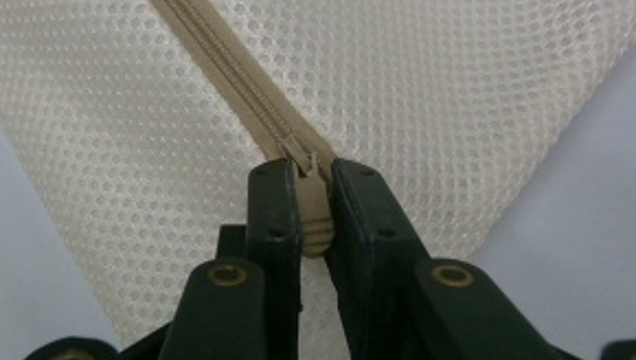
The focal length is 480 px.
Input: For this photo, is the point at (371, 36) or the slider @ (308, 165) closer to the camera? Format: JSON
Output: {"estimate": "slider @ (308, 165)"}
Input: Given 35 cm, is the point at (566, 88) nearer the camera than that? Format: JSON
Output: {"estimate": true}
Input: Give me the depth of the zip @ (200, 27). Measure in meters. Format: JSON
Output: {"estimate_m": 0.109}
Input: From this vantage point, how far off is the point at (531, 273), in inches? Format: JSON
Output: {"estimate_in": 5.3}
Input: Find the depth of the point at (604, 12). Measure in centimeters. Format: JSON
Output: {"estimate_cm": 15.0}
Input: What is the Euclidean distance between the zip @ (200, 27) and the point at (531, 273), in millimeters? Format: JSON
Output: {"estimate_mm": 108}
